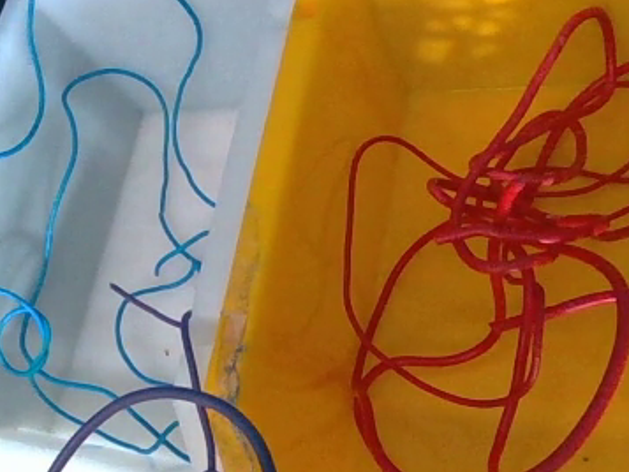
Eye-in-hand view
* **the point at (517, 367) distance from viewpoint:** 16.0 cm
* **the point at (171, 333) distance from viewpoint:** 25.7 cm
* **the point at (281, 404) distance from viewpoint:** 16.7 cm
* **the point at (55, 398) distance from viewpoint:** 25.8 cm
